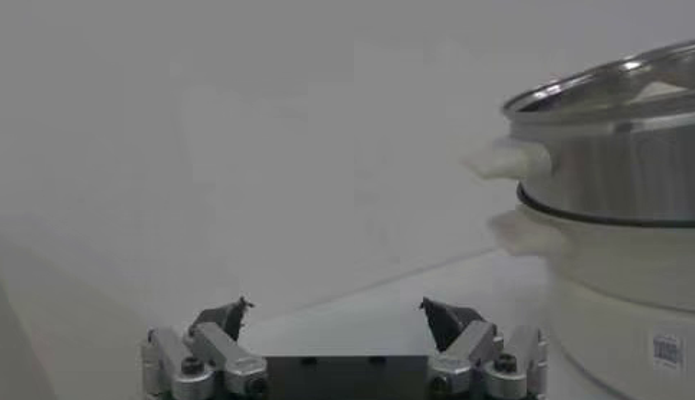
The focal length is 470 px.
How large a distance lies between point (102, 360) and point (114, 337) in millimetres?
45

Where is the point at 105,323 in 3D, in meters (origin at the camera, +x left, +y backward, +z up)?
(0.362, -0.679, -0.184)

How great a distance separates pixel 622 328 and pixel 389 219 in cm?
37.7

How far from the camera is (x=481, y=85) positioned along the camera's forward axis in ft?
2.159

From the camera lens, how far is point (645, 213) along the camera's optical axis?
11.44 inches

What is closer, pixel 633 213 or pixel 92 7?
pixel 633 213

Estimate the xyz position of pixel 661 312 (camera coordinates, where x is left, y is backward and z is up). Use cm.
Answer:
(-19.5, -30.8, -7.0)

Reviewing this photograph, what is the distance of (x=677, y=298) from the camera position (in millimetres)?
298

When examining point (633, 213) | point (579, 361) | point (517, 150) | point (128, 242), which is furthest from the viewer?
point (128, 242)

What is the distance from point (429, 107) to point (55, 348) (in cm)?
65.8

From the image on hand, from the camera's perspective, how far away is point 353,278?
696 mm

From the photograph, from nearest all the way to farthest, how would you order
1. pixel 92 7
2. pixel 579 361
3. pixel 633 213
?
pixel 633 213 → pixel 579 361 → pixel 92 7

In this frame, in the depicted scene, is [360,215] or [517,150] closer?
[517,150]

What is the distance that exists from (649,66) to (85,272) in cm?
72.8

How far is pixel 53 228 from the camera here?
639 millimetres

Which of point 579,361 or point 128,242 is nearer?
point 579,361

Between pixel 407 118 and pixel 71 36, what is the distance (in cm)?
45.8

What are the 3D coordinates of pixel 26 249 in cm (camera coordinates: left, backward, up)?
(46.2, -64.3, -7.2)

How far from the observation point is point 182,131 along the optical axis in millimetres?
627

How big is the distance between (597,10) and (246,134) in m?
0.500

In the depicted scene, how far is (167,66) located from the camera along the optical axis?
1.991ft

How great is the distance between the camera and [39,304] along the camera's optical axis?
0.663m

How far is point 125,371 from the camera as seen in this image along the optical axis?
0.701 meters
